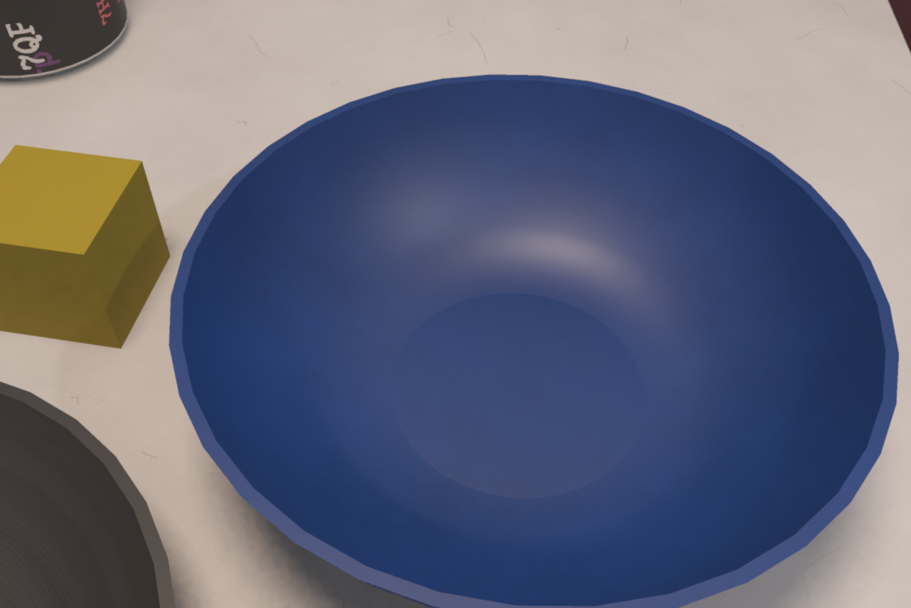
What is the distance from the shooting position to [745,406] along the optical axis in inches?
9.75

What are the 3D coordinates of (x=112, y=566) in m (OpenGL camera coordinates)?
(-0.077, -0.059, -0.206)

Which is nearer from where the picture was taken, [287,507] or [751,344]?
[287,507]

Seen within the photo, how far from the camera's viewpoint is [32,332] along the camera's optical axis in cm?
27.6

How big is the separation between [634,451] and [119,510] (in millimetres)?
131

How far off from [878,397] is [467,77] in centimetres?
15.2

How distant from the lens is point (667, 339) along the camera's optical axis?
0.274 m

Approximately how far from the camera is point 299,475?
22.3 centimetres

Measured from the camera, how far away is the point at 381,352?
27.0cm

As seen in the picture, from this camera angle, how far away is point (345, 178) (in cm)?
28.0

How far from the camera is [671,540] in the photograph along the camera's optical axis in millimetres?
219

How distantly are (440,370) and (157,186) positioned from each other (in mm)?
131

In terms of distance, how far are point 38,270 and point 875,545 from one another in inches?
9.24

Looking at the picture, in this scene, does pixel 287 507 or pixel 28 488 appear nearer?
pixel 287 507

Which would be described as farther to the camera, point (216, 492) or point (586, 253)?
point (586, 253)

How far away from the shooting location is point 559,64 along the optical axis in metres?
0.379

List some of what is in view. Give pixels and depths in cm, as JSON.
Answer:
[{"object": "bowl", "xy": [533, 346], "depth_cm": 27.4}]

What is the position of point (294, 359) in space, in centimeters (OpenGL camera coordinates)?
(-4.4, -1.5, -25.4)
